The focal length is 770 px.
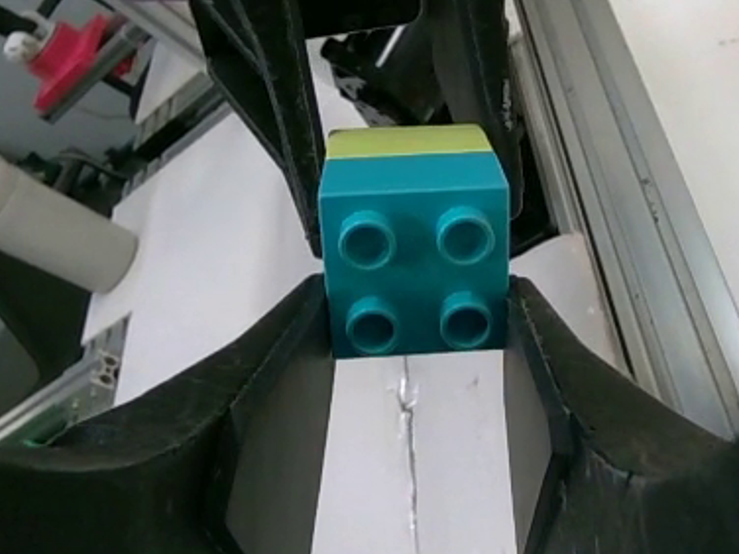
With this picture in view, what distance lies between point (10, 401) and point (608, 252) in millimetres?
1744

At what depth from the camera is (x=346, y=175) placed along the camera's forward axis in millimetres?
132

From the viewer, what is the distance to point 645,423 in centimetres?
7.8

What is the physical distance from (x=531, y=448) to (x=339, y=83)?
0.404 m

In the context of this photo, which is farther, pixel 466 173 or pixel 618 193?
pixel 618 193

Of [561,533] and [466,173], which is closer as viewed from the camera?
[561,533]

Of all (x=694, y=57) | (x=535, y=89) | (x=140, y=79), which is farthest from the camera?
(x=140, y=79)

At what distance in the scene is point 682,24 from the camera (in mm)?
482

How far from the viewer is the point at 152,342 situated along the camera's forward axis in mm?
788

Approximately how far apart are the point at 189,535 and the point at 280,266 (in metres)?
0.623

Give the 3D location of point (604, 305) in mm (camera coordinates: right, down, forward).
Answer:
(134, 16, 432)

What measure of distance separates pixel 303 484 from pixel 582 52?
50.2 cm

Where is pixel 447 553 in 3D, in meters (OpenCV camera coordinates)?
(0.044, 0.152, 0.442)

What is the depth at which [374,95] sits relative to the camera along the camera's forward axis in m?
0.454

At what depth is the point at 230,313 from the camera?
712 millimetres

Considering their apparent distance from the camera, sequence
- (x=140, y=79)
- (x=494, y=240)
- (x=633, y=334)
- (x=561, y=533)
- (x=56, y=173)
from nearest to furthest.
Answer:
1. (x=561, y=533)
2. (x=494, y=240)
3. (x=633, y=334)
4. (x=140, y=79)
5. (x=56, y=173)

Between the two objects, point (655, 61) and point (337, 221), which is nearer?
point (337, 221)

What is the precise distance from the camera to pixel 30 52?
136.4 cm

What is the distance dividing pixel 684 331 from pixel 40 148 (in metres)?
2.641

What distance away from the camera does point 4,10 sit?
1.363 m

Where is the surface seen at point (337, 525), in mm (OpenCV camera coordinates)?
(-19, 157, 513)

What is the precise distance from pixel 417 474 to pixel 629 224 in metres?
0.198

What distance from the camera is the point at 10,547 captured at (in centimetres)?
5.0
